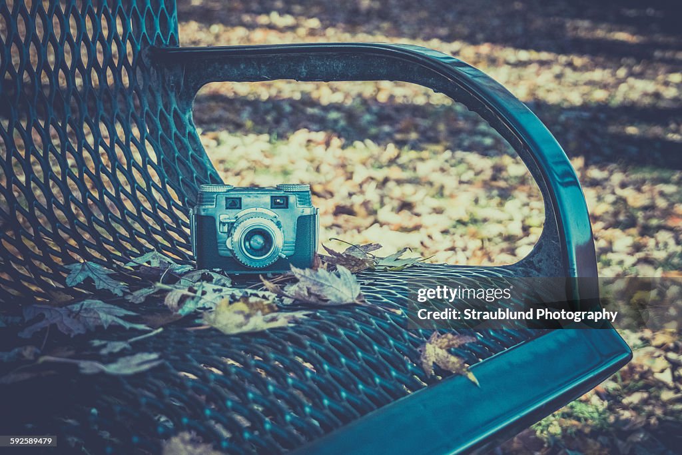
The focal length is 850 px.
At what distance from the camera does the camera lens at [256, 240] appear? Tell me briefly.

About 86.6 cm.

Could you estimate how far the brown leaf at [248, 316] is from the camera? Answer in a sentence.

It's roughly 74.9 cm from the lens.

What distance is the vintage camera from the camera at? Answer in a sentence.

I'd estimate 85.7 cm.

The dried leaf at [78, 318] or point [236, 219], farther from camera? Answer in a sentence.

Point [236, 219], it's more distant.

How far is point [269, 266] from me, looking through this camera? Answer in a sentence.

It's 87.7 cm away.

